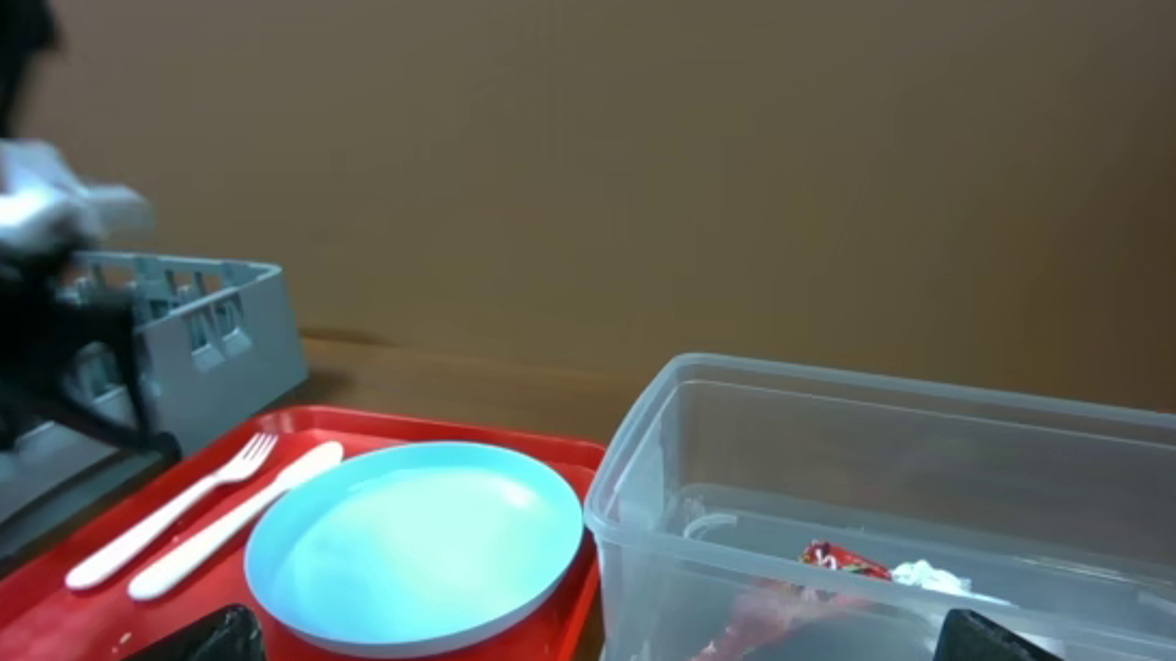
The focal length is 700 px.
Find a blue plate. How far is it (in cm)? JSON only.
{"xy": [412, 552], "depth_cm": 39.6}
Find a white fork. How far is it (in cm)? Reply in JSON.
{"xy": [115, 556], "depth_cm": 38.5}
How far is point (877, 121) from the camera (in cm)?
50.5
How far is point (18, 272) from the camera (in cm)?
26.2
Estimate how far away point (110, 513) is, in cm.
41.0
